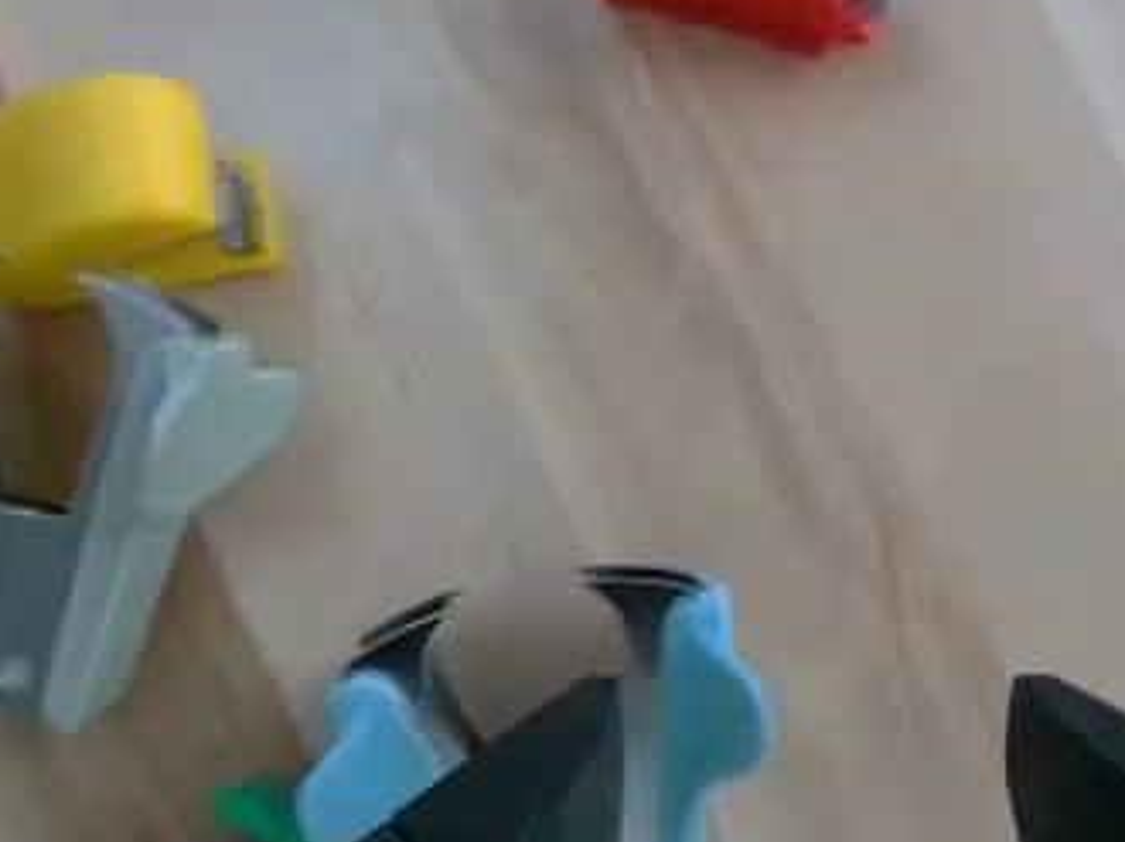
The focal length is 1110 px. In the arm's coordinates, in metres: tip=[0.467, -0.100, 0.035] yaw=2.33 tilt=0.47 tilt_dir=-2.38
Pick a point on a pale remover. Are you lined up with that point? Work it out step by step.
Pale remover: at (5, 499)
Going straight down, the gripper lands at: (810, 697)
Error right in the image: about -0.098 m
Error up in the image: about 0.024 m
Image right, in the arm's axes = (cos(yaw), sin(yaw)) = (cos(2.33), sin(2.33)) = (-0.688, 0.725)
Image up, in the arm's axes = (-sin(yaw), cos(yaw)) = (-0.725, -0.688)
Move = error right * image right + error up * image up = -0.098 * (-0.688, 0.725) + 0.024 * (-0.725, -0.688) = (0.050, -0.088) m
Goal = tip + move = (0.467, -0.100) + (0.050, -0.088) = (0.517, -0.188) m
Distance to move = sqrt(0.050^2 + (-0.088)^2) = 0.101 m
Lined up (within 0.02 m)? 0.101 >= 0.02, so no
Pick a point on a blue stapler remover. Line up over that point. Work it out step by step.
Blue stapler remover: at (703, 717)
Going straight down, the gripper lands at: (810, 697)
Error right in the image: about -0.014 m
Error up in the image: about -0.002 m
Image right, in the arm's axes = (cos(yaw), sin(yaw)) = (cos(2.33), sin(2.33)) = (-0.688, 0.725)
Image up, in the arm's axes = (-sin(yaw), cos(yaw)) = (-0.725, -0.688)
Move = error right * image right + error up * image up = -0.014 * (-0.688, 0.725) + (-0.002) * (-0.725, -0.688) = (0.011, -0.009) m
Goal = tip + move = (0.467, -0.100) + (0.011, -0.009) = (0.478, -0.109) m
Distance to move = sqrt(0.011^2 + (-0.009)^2) = 0.014 m
Lined up before the move (within 0.02 m)? 0.014 < 0.02, so yes
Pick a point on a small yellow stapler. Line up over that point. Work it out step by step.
Small yellow stapler: at (93, 196)
Going straight down, the gripper lands at: (810, 697)
Error right in the image: about -0.084 m
Error up in the image: about 0.057 m
Image right, in the arm's axes = (cos(yaw), sin(yaw)) = (cos(2.33), sin(2.33)) = (-0.688, 0.725)
Image up, in the arm's axes = (-sin(yaw), cos(yaw)) = (-0.725, -0.688)
Move = error right * image right + error up * image up = -0.084 * (-0.688, 0.725) + 0.057 * (-0.725, -0.688) = (0.016, -0.100) m
Goal = tip + move = (0.467, -0.100) + (0.016, -0.100) = (0.483, -0.200) m
Distance to move = sqrt(0.016^2 + (-0.100)^2) = 0.101 m
Lined up before the move (within 0.02 m)? 0.101 >= 0.02, so no
